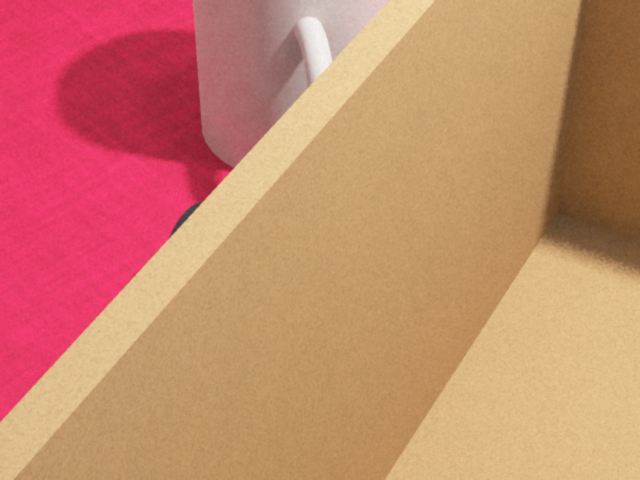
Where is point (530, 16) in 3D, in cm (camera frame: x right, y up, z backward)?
(6.2, 6.6, -44.1)

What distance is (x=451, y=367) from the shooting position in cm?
49.3

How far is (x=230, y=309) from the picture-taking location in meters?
0.314

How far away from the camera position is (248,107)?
55.7 centimetres

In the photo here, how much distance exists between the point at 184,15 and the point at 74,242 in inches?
5.99

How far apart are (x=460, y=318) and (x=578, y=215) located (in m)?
0.094

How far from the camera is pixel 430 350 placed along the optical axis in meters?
0.463

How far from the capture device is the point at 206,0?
539 millimetres

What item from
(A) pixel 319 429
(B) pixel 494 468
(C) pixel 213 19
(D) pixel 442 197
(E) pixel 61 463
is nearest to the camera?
(E) pixel 61 463

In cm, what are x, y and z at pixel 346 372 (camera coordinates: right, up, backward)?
(0.7, -3.5, -39.6)

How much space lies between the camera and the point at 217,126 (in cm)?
57.6

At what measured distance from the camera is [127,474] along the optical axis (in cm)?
29.5

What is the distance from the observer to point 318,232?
1.131ft

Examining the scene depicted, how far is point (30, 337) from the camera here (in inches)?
20.27

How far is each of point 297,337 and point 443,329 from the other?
0.122 meters

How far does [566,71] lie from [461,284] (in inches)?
3.38

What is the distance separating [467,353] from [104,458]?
0.239 m

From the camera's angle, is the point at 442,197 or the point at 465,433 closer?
the point at 442,197

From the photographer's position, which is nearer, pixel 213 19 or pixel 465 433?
pixel 465 433

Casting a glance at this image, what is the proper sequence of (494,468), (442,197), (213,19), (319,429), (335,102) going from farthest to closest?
(213,19) → (494,468) → (442,197) → (319,429) → (335,102)

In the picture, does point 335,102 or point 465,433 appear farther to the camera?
point 465,433

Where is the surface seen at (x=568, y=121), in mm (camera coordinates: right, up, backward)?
(88, 42, -526)

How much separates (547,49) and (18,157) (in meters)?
0.226
